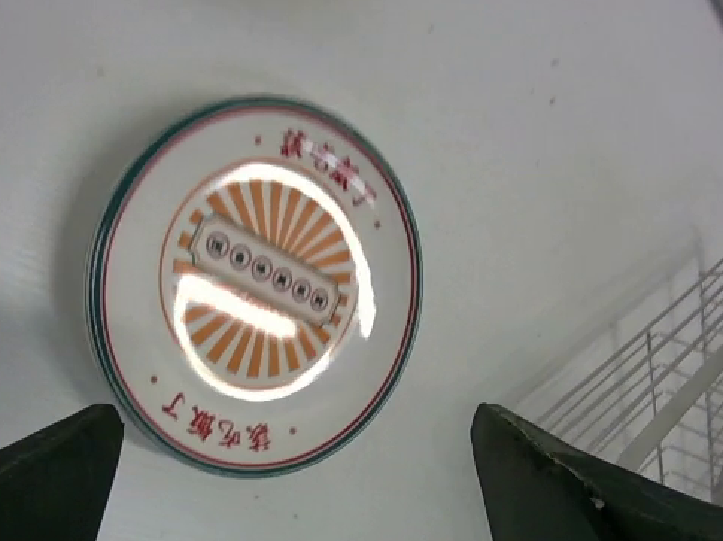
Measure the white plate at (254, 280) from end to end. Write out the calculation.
Actual size: about 17.6 cm
Endpoints: (174, 450), (339, 120)
Apparent size = sqrt((339 - 174)^2 + (450 - 120)^2) = 369 px
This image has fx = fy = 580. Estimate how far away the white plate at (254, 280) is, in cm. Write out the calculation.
Distance from the camera = focal length * actual size / apparent size = 580 * 17.6 / 369 = 27.7 cm
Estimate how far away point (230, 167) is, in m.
0.263
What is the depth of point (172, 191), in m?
0.252
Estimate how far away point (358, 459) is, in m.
0.357
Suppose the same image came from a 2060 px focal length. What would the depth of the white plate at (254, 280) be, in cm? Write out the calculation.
Distance from the camera = focal length * actual size / apparent size = 2060 * 17.6 / 369 = 98.3 cm
